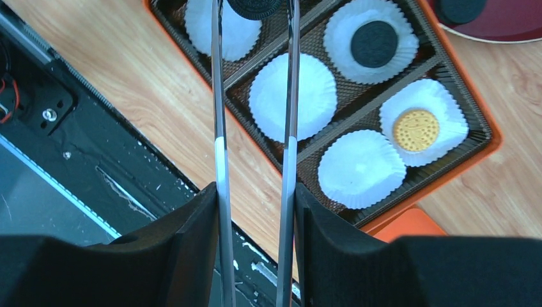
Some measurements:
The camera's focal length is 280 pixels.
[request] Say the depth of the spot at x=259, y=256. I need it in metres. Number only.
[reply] 0.373
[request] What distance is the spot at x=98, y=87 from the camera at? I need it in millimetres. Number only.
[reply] 323
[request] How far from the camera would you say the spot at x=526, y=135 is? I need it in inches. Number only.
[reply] 12.5
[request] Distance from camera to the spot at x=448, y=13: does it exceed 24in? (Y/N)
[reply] N
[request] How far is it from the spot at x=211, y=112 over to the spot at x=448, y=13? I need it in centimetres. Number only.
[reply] 27.1
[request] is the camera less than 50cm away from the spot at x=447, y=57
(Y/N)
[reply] Y
